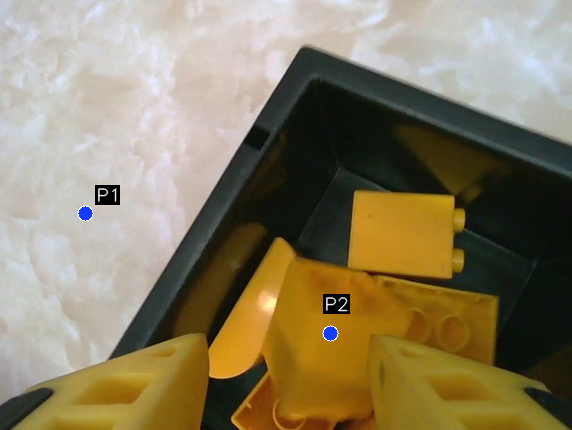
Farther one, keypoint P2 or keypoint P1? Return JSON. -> {"answer": "keypoint P1"}
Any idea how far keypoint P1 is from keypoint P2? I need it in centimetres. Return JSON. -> {"answer_cm": 17.9}
